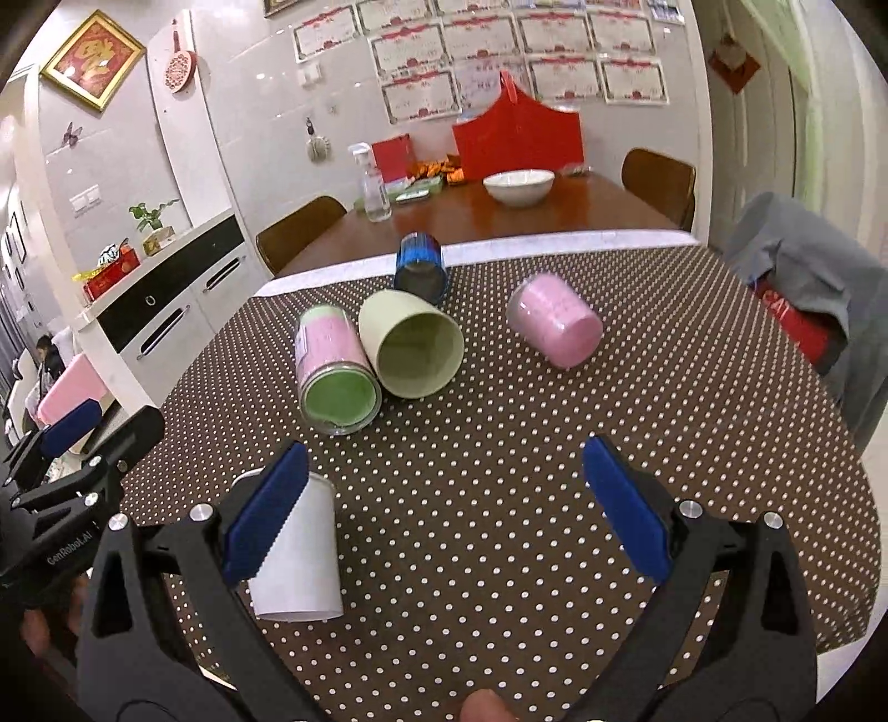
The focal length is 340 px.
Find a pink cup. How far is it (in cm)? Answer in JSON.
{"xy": [555, 322], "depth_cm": 26.9}
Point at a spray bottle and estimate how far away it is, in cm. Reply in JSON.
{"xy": [374, 186], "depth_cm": 81.6}
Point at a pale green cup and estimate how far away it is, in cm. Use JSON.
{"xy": [413, 350], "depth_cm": 34.1}
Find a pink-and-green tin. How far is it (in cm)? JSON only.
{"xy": [333, 372], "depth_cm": 25.5}
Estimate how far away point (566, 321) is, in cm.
26.3
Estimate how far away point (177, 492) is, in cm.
24.8
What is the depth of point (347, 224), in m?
0.914
